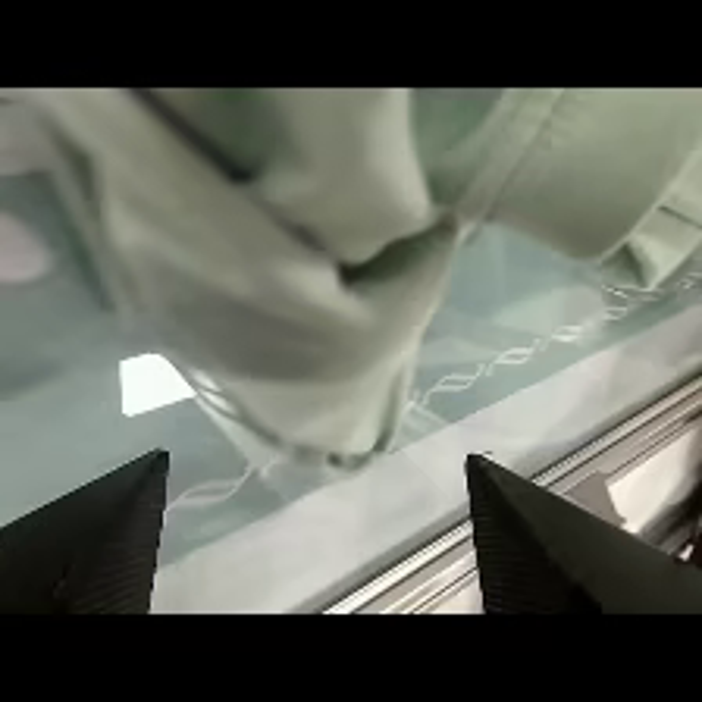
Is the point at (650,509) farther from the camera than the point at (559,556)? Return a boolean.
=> true
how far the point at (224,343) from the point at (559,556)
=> Straight line: 13.4 centimeters.
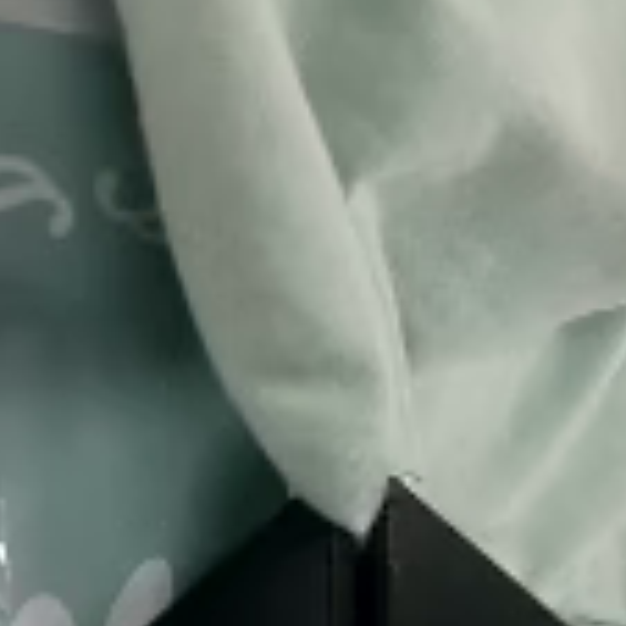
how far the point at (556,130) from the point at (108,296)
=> Straight line: 7.7 centimeters.
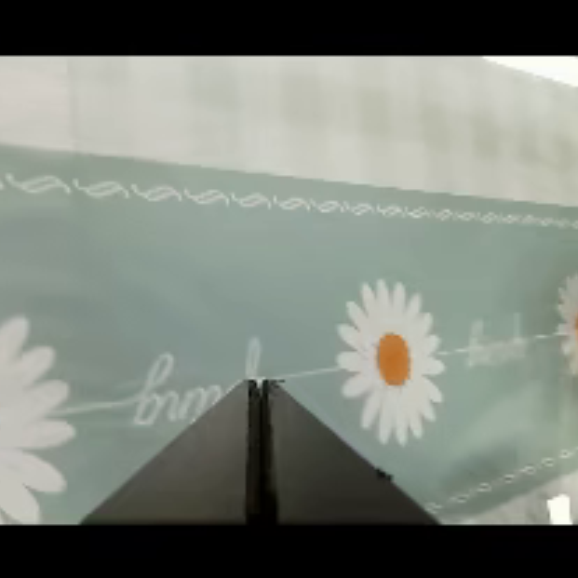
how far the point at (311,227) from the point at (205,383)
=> Straight line: 14.1 centimeters.
